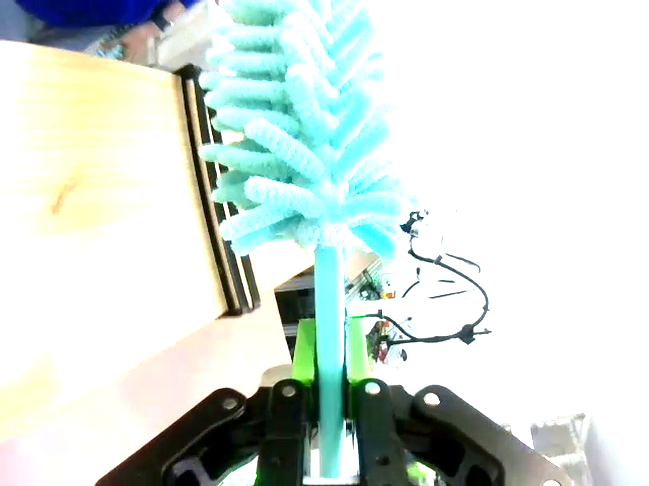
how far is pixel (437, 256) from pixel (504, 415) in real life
Around 279 cm
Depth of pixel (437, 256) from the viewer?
Around 181 cm
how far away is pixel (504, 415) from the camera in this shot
Around 343 cm
